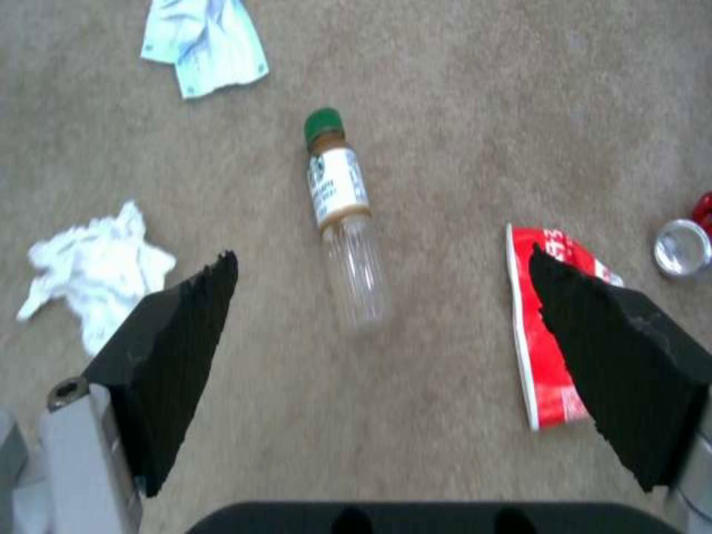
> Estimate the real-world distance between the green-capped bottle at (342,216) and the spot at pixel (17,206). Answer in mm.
283 mm
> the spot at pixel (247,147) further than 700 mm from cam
no
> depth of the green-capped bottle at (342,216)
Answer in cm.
33.0 cm
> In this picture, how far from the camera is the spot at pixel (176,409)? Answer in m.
0.087 m
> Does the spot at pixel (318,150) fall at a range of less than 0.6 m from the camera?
yes
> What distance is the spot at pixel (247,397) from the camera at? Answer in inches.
12.5 in
